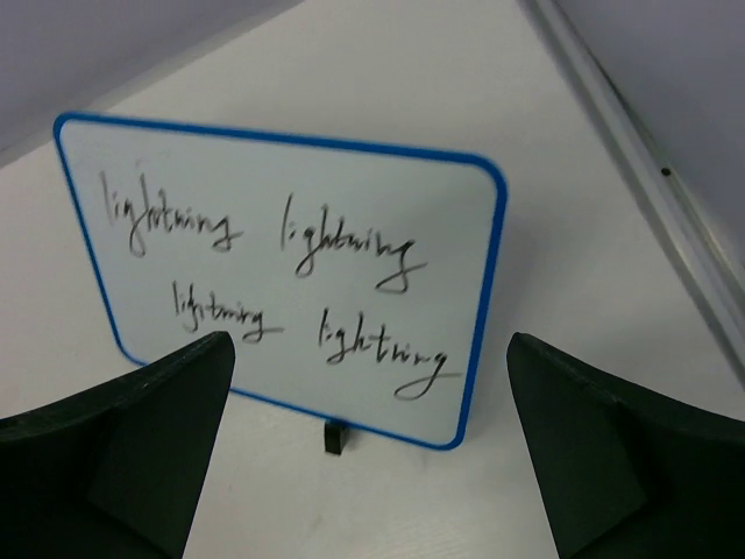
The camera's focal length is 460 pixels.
Query: gripper axis vs the whiteboard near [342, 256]: inside 4.6 cm?
A: No B: Yes
Result: A
Query: What's the remaining forward stroke to the whiteboard?
A: 7.3 cm B: 14.9 cm C: 10.4 cm
Result: C
